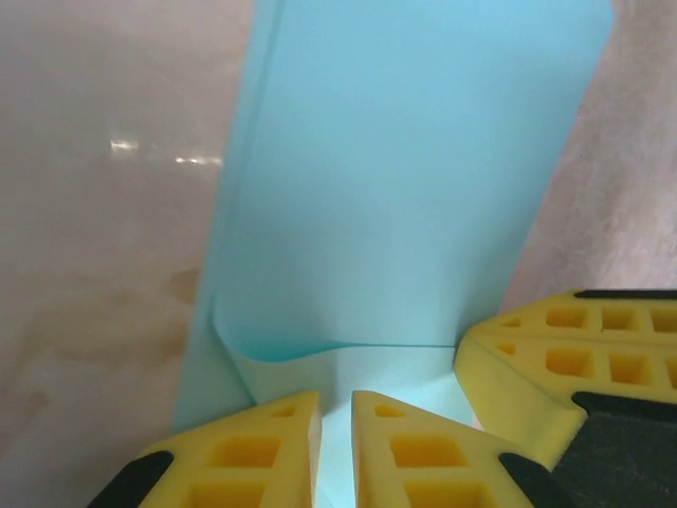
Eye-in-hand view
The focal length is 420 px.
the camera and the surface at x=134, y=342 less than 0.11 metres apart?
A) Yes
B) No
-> A) Yes
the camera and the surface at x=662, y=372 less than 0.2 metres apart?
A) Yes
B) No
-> A) Yes
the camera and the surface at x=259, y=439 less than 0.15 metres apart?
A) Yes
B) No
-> A) Yes
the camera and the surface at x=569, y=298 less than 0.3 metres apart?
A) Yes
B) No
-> A) Yes
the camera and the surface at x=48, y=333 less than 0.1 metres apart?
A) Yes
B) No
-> A) Yes
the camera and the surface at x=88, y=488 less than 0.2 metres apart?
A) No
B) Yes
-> B) Yes
